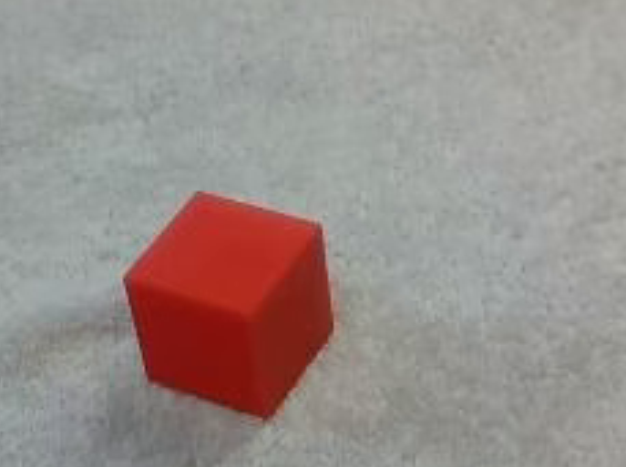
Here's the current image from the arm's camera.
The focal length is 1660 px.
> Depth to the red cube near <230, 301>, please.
41.9cm
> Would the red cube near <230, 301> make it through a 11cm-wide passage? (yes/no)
yes
